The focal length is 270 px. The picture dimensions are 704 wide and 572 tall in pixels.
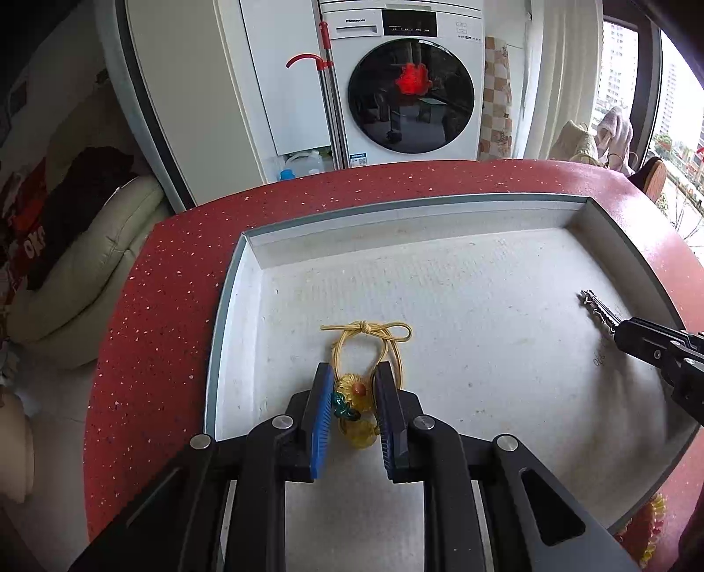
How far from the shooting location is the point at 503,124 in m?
0.902

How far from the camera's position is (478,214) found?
17.4cm

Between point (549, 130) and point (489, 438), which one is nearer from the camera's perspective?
point (489, 438)

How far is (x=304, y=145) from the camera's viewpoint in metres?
0.959

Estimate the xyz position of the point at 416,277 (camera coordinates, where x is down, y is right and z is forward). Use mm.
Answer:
(-15, 39, 168)

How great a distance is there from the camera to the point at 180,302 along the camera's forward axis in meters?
0.187

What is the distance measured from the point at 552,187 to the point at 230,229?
35.4 cm

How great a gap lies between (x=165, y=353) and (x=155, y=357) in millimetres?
11

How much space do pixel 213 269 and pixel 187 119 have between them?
68.0cm

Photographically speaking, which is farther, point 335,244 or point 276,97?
point 276,97

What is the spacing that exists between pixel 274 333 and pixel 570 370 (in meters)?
0.176

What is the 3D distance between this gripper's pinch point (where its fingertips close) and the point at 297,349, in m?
0.037

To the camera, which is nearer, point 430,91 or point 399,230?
point 399,230

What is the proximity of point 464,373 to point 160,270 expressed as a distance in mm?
274

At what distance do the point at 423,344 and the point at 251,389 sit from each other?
95 millimetres

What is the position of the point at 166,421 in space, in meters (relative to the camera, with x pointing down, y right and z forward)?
(0.076, -0.119, 0.129)

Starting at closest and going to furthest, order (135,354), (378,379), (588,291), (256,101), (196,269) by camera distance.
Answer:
(378,379), (588,291), (135,354), (196,269), (256,101)

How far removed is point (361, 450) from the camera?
0.363 ft

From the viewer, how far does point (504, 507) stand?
1.68 inches

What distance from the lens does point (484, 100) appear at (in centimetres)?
82.8

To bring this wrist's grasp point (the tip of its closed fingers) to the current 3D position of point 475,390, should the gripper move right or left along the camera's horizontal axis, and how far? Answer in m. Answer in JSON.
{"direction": "right", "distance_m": 0.060}

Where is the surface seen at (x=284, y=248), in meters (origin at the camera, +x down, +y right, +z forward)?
(-0.035, -0.048, 0.177)

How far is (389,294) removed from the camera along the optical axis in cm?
16.3

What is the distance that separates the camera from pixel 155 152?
574mm

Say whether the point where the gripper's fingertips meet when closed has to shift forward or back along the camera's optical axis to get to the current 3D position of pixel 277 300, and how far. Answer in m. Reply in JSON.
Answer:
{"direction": "forward", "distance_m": 0.040}

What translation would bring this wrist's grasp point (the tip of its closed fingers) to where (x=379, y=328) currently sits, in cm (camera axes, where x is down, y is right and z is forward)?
(-2.0, 1.3, 1.5)

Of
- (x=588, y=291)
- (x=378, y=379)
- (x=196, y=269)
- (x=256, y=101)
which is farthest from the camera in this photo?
(x=256, y=101)
